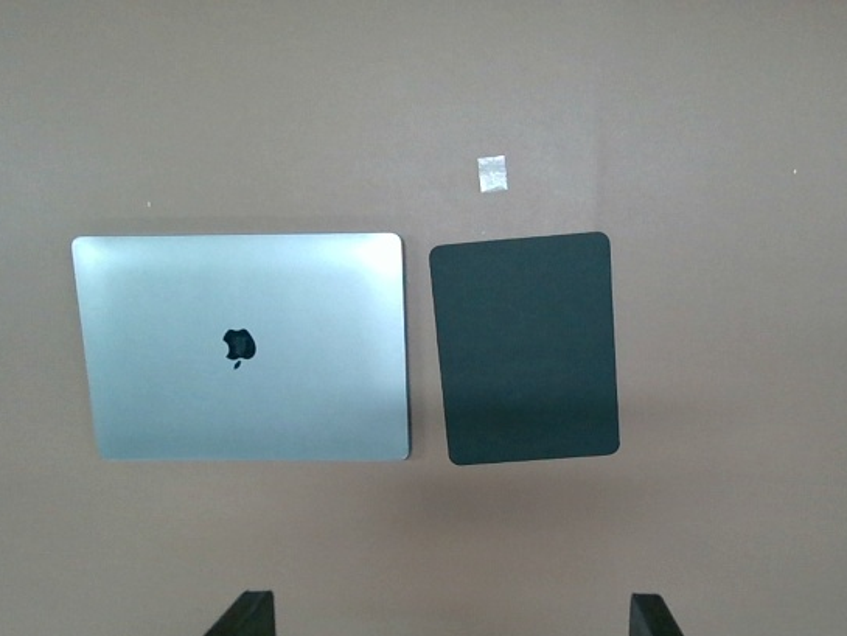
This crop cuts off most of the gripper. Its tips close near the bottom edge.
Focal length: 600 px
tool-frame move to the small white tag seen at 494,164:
13 mm right, 219 mm up and 387 mm forward.
